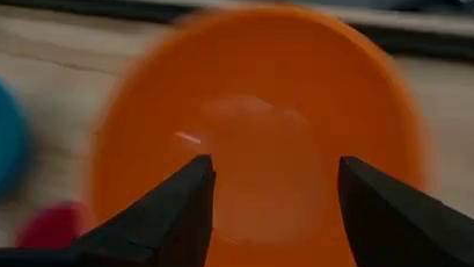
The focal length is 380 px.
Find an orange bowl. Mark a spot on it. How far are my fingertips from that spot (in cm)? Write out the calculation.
Where the fingertips would meet: at (275, 167), depth ≈ 10.9 cm
Orange bowl: at (255, 125), depth ≈ 31.6 cm
Ahead = object depth - fingertip depth = 31.6 - 10.9 = 20.7 cm
Right of the fingertips ≈ 0.3 cm
Down from the fingertips ≈ 0.0 cm
Straight-line distance = √(ahead² + right² + down²) = √(20.7² + 0.3² + 0.0²) = 20.7 cm
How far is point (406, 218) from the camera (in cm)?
6.8
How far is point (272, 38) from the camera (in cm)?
27.5
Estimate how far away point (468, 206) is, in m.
0.266
